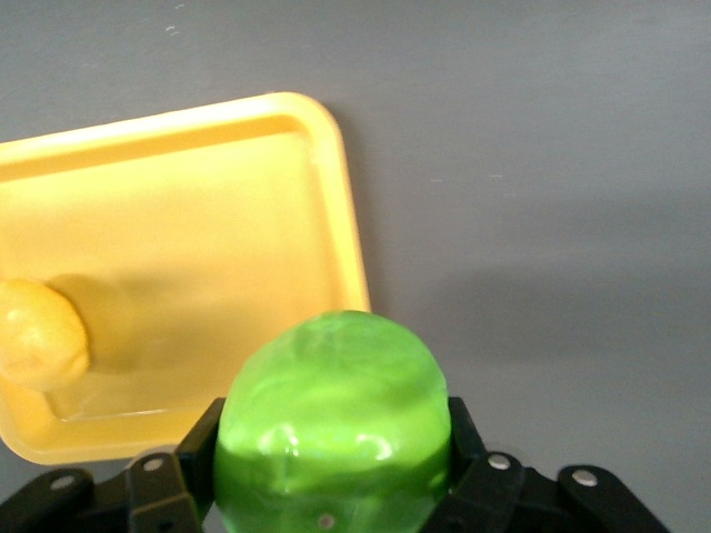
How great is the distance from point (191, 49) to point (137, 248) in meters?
0.155

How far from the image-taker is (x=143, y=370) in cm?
36.8

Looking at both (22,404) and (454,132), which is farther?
(22,404)

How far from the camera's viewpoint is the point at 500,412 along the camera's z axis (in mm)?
364

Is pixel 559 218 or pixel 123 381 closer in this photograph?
pixel 559 218

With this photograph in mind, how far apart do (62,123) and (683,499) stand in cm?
60.0

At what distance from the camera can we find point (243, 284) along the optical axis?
0.342 m

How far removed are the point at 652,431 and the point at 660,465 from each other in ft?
0.121

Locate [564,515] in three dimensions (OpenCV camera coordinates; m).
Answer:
(0.048, 0.057, 0.098)

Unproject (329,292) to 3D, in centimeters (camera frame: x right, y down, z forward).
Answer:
(-2.3, 1.9, 34.0)

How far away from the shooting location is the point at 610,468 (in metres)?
0.374

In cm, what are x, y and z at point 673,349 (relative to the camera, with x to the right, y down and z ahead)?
(25.3, 6.5, 34.1)

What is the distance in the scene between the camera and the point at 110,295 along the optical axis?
0.351 metres

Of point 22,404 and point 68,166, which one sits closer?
point 68,166

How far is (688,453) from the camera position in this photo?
1.202 ft

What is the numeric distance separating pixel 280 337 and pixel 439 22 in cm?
25.0

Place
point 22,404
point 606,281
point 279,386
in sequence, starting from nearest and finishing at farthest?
point 279,386
point 606,281
point 22,404

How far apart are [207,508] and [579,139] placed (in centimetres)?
31.2

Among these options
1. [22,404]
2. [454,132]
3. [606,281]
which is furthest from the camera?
[22,404]

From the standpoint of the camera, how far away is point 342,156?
28.9cm

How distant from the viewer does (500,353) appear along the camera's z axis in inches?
13.75

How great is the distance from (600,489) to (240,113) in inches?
10.65

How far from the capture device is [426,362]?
13.0 centimetres
